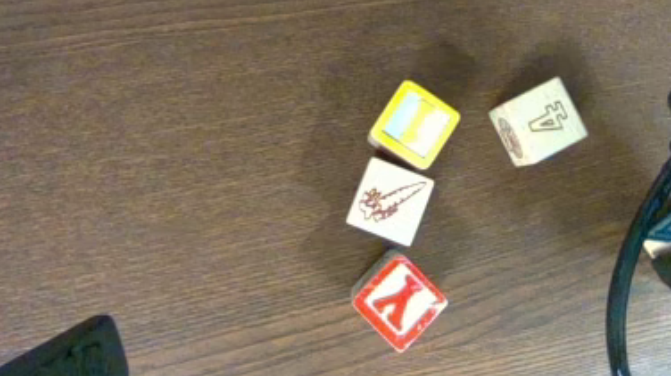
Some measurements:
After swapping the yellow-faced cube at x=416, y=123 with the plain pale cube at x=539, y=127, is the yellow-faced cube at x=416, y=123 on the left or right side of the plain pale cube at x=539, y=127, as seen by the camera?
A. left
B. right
B.

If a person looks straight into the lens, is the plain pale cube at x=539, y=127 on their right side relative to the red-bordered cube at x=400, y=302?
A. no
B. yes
A.

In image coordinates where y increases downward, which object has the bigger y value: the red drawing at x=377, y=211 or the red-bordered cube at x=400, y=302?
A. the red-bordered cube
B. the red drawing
A.

